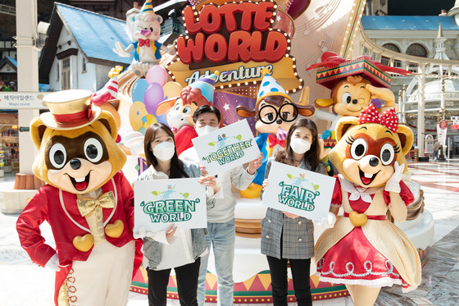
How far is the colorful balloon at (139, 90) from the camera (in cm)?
477.0
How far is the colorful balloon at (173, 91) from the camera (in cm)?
455.1
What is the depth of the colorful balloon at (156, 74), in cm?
472.3
